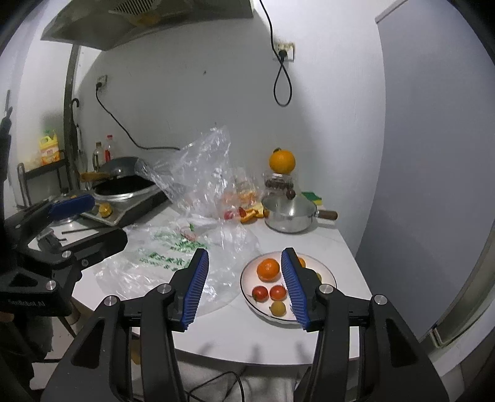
Input: Teleop here, how wide is the large orange at (x=282, y=161) so I can set the jaws?
Output: About 3.7 in
Input: The white plate at (x=250, y=280) and the small pot at (x=281, y=218): which is further from the camera?
Output: The small pot
Input: The large orange at (x=282, y=161) or the brown handle at (x=324, y=214), farther from camera?
Output: The large orange
Input: Give an estimate of the distance between the large orange at (x=282, y=161) and the brown handle at (x=324, y=214).
Output: About 9.3 in
